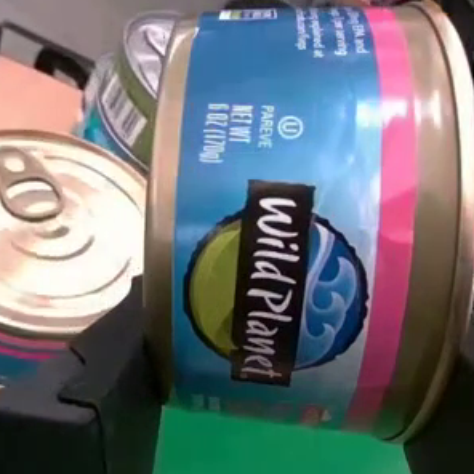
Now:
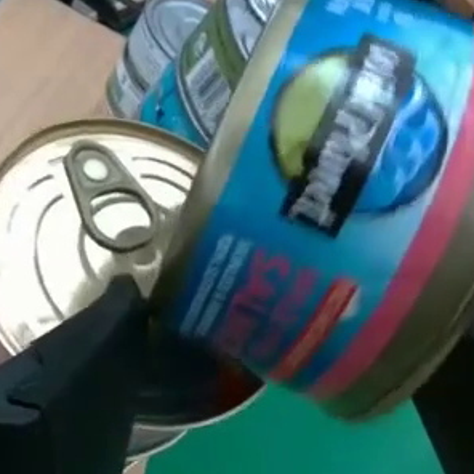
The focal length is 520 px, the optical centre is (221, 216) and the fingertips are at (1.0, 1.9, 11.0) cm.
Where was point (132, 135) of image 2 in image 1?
[46, 141]
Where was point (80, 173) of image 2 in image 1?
[1, 166]
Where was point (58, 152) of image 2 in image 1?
out of view
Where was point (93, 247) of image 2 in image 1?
[8, 217]
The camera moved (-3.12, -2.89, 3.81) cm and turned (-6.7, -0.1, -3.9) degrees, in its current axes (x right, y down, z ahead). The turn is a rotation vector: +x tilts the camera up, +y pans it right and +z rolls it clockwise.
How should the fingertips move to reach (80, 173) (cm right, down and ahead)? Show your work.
Match in image 1: (1, 166)
Lens distortion: small
Without the rotation = (1, 166) rotated by (6.7, 0.1, 3.9) degrees = (4, 88)
Parallax in y = 88 − 173 = -85 px
Pixels from centre = 88 − 216 = -128 px
Depth = (focal length × move down − pixels from centre × move ahead) ÷ parallax = (520 × (-2.89) − (-128) × 3.81) ÷ (-85) = (-1502.8 − (-487.68)) ÷ (-85) = -1015.12 ÷ (-85) = 11.9 cm
Right of the camera = (x − centre x) × depth ÷ focal length = (80 − 221) × 11.9 ÷ 520 = -3.2 cm
Down from the camera = (y − centre y) × depth ÷ focal length = (173 − 216) × 11.9 ÷ 520 = -1.0 cm
Offset = (right, down, depth) − fingertips = (-3.2, -1.0, 11.9) − (1.0, 1.9, 11.0) = (-4.2, -2.9, 0.9) cm
Would the fingertips close on that exact spot? no
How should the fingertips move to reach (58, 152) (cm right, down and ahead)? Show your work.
Match in image 1: out of view, so can't triangulate
Estimated depth ≈ 13.1 cm
Right of the camera = (x − centre x) × depth ÷ focal length = (58 − 221) × 13.1 ÷ 520 = -4.1 cm
Down from the camera = (y − centre y) × depth ÷ focal length = (152 − 216) × 13.1 ÷ 520 = -1.6 cm
Offset = (right, down, depth) − fingertips = (-4.1, -1.6, 13.1) − (1.0, 1.9, 11.0) = (-5.1, -3.5, 2.1) cm
Would the fingertips close on that exact spot? no
